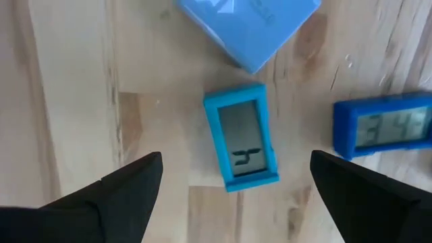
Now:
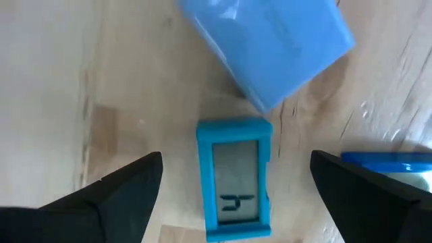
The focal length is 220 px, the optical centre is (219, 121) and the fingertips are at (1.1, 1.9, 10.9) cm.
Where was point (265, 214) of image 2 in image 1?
[272, 164]
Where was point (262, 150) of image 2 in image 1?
[261, 107]
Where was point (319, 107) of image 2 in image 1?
[307, 65]
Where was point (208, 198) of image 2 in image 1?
[222, 156]
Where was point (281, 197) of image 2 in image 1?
[286, 149]
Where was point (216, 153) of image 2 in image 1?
[222, 115]
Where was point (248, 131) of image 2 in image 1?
[246, 93]
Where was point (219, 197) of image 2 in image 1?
[231, 153]
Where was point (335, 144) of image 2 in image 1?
[327, 95]
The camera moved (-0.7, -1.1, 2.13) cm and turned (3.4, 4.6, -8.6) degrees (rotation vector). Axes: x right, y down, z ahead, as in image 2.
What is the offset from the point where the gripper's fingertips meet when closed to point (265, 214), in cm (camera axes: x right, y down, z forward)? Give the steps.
In image 1: (272, 164)
Lens distortion: small
With the camera's turn undone = (272, 164) rotated by (-3.4, -4.6, 8.6) degrees = (246, 183)
Shift in y = 183 - 214 = -31 px
Pixels from centre = 183 - 121 = 62 px
Depth = (focal length * move down - pixels from centre * move ahead) / shift = (220 * (-1.1) - 62 * 2.13) / (-31) = (-242 - 132.06) / (-31) = -374.06 / (-31) = 12.1 cm
Right of the camera = (x - centre x) * depth / focal length = (265 - 219) * 12.1 / 220 = 2.5 cm
Down from the camera = (y - centre y) * depth / focal length = (214 - 121) * 12.1 / 220 = 5.1 cm
From the fingertips = (right, down, depth) - fingertips = (2.5, 5.1, 12.1) - (1.1, 1.9, 10.9) = (1.4, 3.2, 1.2) cm
Between the fingers? no
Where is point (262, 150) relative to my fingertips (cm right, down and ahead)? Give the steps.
In image 1: (261, 107)
Lens distortion: small
With the camera's turn undone = (261, 107) rotated by (-3.4, -4.6, 8.6) degrees = (244, 125)
Shift in y = 125 - 150 = -25 px
Pixels from centre = 125 - 121 = 4 px
Depth = (focal length * move down - pixels from centre * move ahead) / shift = (220 * (-1.1) - 4 * 2.13) / (-25) = (-242 - 8.52) / (-25) = -250.52 / (-25) = 10.0 cm
Right of the camera = (x - centre x) * depth / focal length = (262 - 219) * 10.0 / 220 = 2.0 cm
Down from the camera = (y - centre y) * depth / focal length = (150 - 121) * 10.0 / 220 = 1.3 cm
From the fingertips = (right, down, depth) - fingertips = (2.0, 1.3, 10.0) - (1.1, 1.9, 10.9) = (0.9, -0.6, -0.9) cm
Between the fingers? yes
